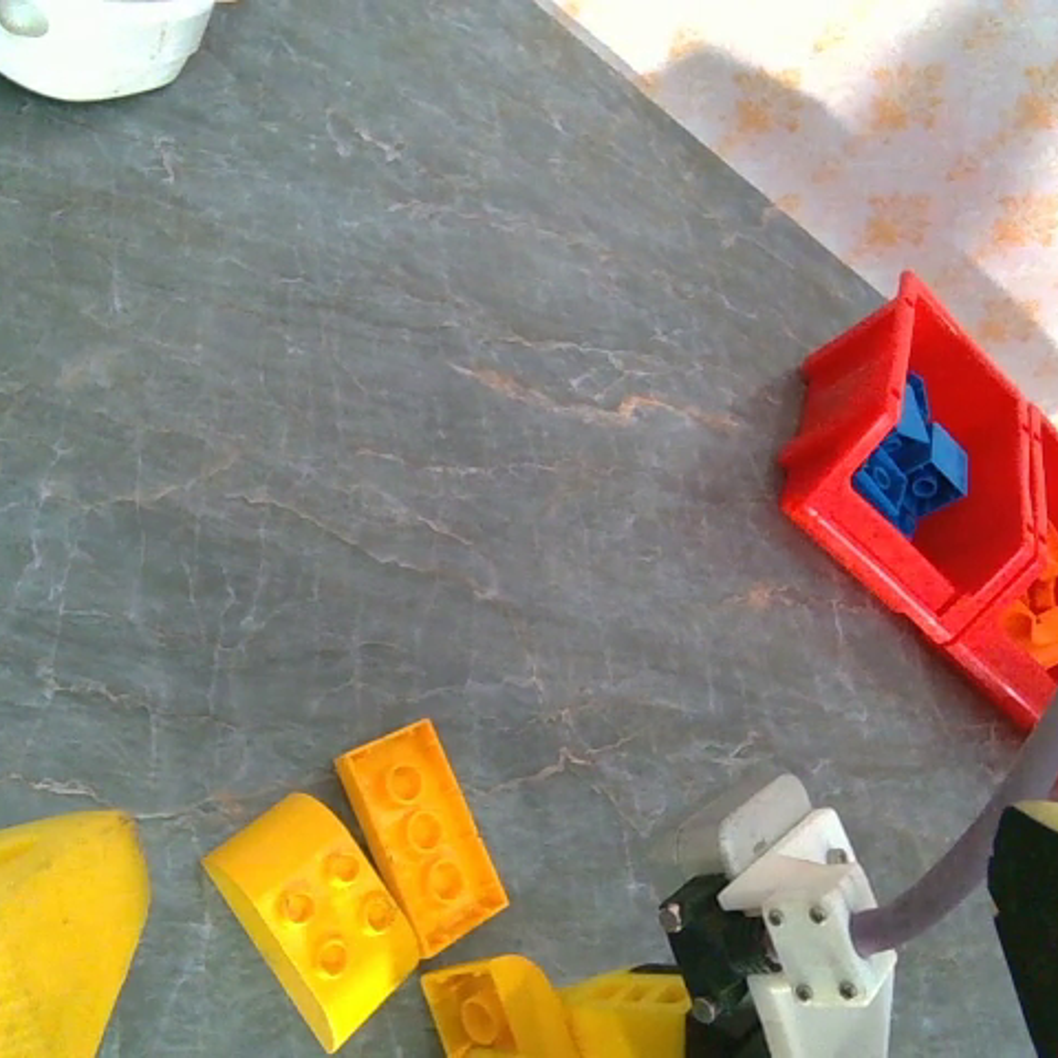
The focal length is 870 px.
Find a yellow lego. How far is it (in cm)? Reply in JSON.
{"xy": [325, 924], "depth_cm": 23.0}
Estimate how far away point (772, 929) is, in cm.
17.0
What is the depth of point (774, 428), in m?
0.501
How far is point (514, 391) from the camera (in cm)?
38.6
